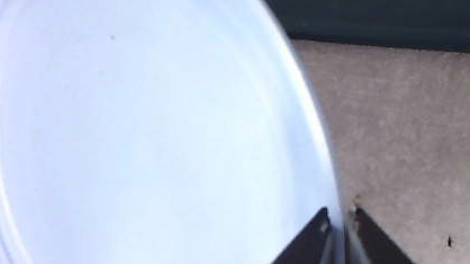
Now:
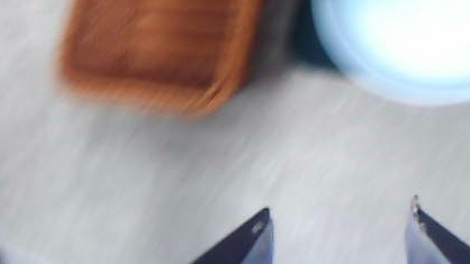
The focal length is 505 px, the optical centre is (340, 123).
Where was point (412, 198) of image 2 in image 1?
hidden
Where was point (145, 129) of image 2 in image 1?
out of view
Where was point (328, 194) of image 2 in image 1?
hidden
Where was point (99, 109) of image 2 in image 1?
out of view
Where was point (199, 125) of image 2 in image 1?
hidden
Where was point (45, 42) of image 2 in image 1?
out of view
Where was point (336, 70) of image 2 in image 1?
hidden
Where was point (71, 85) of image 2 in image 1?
out of view
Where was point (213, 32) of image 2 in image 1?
out of view
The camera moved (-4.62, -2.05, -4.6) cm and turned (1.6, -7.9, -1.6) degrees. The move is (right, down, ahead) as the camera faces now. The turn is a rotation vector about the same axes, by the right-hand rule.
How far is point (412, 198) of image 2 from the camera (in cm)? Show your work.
Same point in image 1: hidden, so can't triangulate
Depth ≈ 37.2 cm
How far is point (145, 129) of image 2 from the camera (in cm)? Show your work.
Same point in image 1: out of view, so can't triangulate
Depth ≈ 48.1 cm
